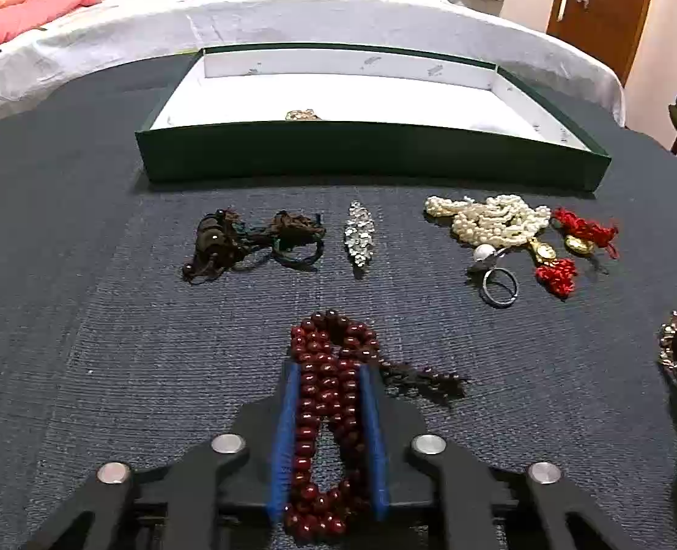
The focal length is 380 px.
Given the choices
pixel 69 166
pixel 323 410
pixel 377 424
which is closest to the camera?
pixel 377 424

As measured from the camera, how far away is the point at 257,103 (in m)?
0.288

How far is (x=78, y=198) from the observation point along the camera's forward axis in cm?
19.1

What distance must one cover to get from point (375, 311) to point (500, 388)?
60 mm

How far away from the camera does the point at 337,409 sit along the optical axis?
0.116m

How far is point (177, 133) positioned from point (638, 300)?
28.0 cm

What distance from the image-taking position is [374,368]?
11.3 centimetres

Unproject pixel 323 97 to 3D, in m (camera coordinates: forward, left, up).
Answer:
(0.305, 0.013, 0.156)

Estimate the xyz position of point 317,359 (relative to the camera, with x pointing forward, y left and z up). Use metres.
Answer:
(0.127, 0.007, -0.029)

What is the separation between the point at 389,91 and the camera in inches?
13.03

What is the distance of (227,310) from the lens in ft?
0.483

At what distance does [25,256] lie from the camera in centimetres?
15.5

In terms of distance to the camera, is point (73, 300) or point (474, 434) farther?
point (73, 300)

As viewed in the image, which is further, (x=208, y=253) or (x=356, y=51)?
(x=356, y=51)

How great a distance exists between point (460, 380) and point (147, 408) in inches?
4.49

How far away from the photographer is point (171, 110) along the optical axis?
0.236 metres

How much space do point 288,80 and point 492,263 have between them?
0.898ft

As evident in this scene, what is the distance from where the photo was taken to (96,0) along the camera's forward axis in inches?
40.75

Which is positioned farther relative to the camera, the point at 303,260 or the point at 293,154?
the point at 293,154

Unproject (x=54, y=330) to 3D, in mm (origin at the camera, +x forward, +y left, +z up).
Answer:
(129, 124, -24)

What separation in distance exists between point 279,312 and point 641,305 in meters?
0.203

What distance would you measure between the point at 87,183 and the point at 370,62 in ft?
0.970

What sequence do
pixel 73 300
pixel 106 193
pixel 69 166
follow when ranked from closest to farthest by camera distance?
pixel 73 300, pixel 106 193, pixel 69 166
